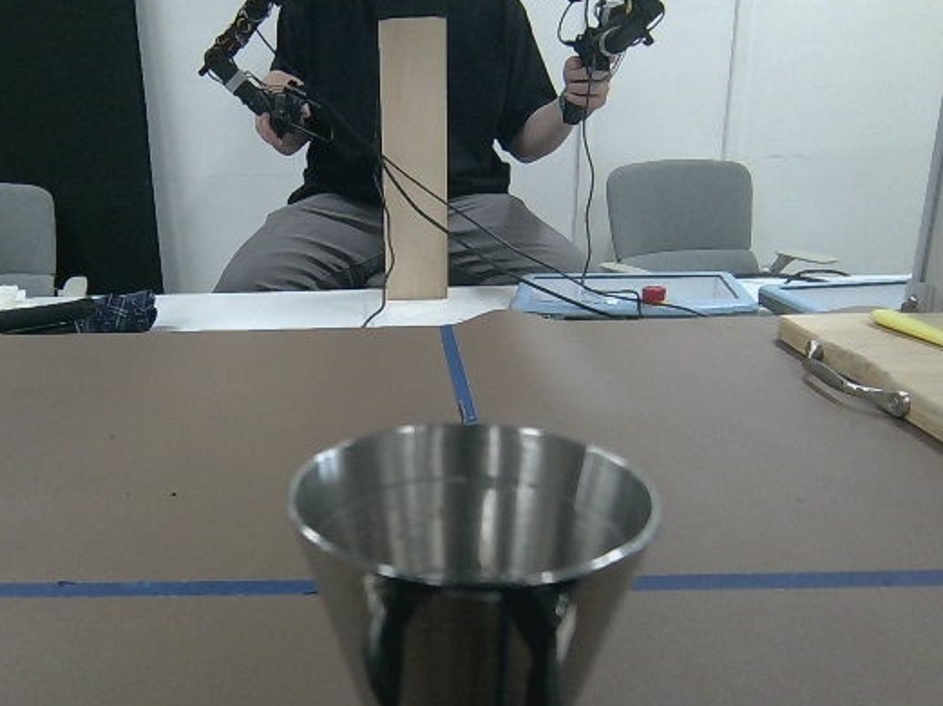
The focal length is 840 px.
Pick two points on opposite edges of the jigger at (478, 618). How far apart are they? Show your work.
Actual span ≈ 4.1 cm
Edges: (349, 667), (637, 559)
Span in pixels = sqrt((637 - 349)^2 + (667 - 559)^2) = 308 px
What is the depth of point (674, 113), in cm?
243.3
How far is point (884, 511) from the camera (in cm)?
35.2
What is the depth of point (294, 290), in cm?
145.0
